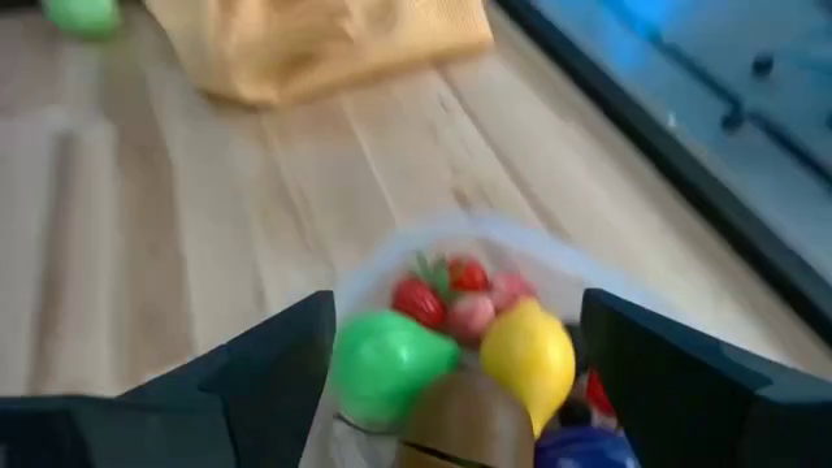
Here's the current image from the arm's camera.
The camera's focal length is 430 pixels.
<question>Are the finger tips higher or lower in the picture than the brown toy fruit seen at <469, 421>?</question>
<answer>higher</answer>
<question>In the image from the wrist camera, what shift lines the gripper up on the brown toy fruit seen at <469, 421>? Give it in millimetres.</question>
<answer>5 mm right / 56 mm down</answer>
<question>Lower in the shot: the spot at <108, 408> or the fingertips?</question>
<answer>the spot at <108, 408></answer>
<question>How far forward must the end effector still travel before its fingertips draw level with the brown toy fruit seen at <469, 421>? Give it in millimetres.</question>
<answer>20 mm</answer>
